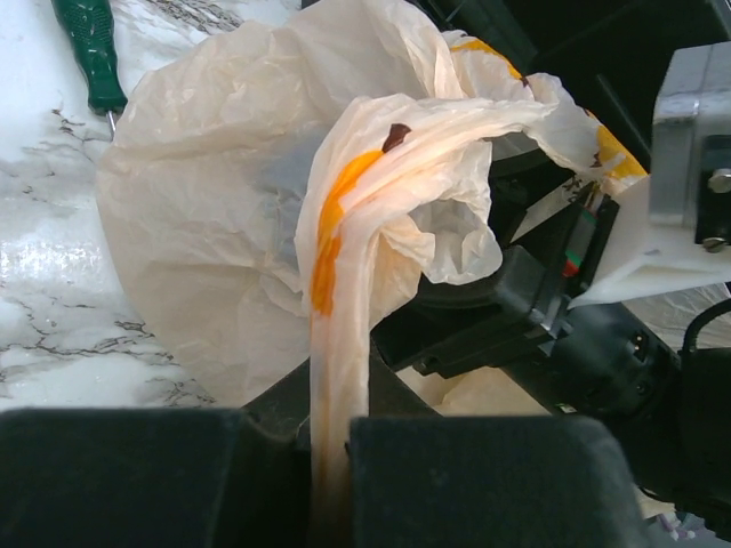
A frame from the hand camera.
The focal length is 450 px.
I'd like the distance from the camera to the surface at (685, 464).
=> It's about 16.8 cm away.
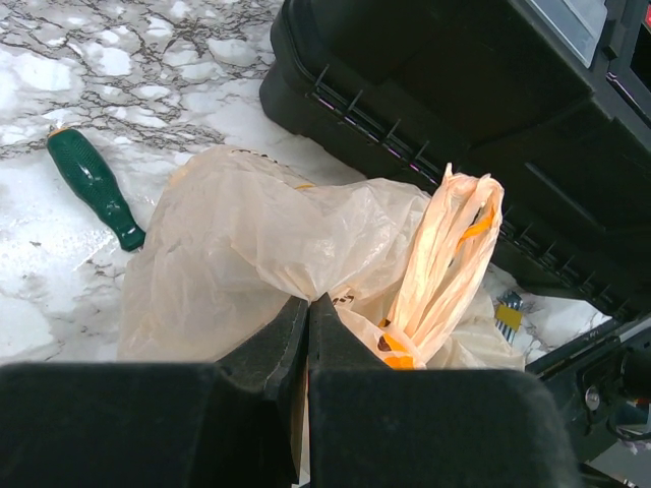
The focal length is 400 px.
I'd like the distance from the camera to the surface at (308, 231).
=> It's about 14.3 cm away.
